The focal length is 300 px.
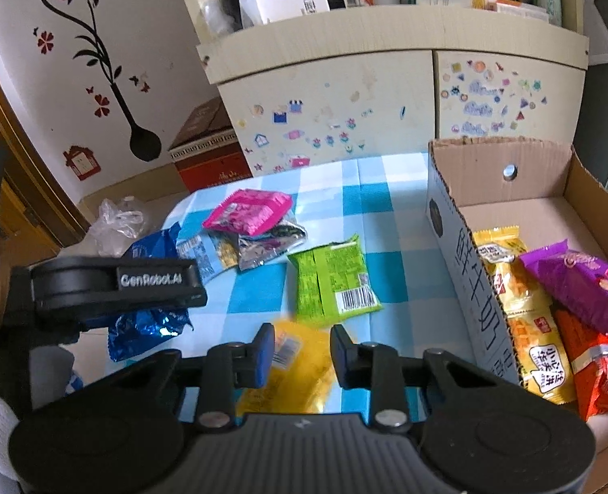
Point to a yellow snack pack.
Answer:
(302, 364)

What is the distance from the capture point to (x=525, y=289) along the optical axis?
181mm

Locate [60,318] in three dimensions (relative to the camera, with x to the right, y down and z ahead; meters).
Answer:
(-0.099, 0.028, 0.090)

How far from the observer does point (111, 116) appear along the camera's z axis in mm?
790

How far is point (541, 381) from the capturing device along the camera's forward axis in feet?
0.43

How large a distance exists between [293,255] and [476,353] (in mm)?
176

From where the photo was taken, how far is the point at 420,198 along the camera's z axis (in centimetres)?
31.5

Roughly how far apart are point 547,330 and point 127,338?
11.80 inches

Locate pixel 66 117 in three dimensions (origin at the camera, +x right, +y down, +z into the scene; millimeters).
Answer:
(-851, -480, 757)

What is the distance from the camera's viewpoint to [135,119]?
2.658 ft

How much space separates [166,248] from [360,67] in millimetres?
283

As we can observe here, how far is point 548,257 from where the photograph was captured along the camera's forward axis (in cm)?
17.2

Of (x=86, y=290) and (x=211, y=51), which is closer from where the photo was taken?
(x=86, y=290)

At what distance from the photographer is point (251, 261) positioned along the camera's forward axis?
0.29 metres

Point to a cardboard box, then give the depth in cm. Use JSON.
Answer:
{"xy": [503, 179], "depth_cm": 25.5}

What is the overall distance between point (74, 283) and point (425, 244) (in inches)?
10.65

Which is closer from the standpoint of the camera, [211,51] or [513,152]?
[513,152]

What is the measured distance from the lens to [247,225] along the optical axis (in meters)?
0.28

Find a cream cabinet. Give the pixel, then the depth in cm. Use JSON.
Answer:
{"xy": [345, 93], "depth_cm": 32.7}

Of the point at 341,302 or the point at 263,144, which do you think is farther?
the point at 263,144
